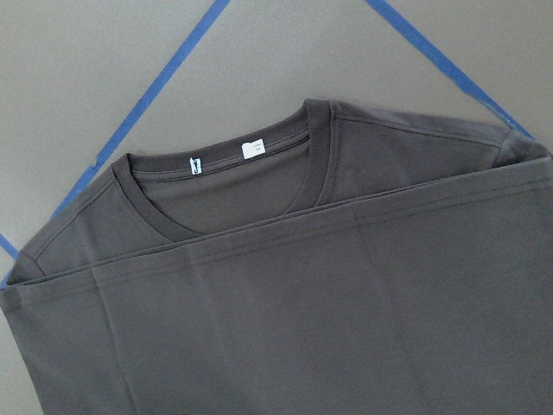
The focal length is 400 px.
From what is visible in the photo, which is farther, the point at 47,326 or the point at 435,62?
the point at 47,326

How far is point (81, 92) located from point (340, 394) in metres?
0.35

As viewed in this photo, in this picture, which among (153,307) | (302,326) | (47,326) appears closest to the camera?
(302,326)

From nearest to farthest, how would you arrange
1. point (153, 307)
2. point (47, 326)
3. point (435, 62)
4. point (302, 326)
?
point (435, 62) < point (302, 326) < point (153, 307) < point (47, 326)

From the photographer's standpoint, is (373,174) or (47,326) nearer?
(373,174)

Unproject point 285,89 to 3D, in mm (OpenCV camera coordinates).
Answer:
(7, -96, 328)

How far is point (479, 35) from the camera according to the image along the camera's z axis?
0.30 meters

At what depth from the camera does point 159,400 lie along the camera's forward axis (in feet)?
1.25

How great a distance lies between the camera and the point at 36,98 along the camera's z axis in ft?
1.22

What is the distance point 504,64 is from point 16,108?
0.42m

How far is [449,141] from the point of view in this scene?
308 mm

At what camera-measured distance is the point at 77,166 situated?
37.0 centimetres

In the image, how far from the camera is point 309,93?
12.79 inches

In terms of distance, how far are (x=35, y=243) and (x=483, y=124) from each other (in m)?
0.41

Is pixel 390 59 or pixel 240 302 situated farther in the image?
pixel 240 302

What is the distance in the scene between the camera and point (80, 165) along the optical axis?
1.213 feet

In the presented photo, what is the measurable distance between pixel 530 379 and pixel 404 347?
9.9 centimetres

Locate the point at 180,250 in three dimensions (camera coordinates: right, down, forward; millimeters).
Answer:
(-88, 40, 359)

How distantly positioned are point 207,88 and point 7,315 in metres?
0.31

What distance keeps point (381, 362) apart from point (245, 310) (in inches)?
4.87

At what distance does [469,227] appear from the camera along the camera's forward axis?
1.028 ft

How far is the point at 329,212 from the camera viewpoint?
33.2cm

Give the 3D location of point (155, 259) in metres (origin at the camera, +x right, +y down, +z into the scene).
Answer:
(-0.112, 0.049, 0.365)
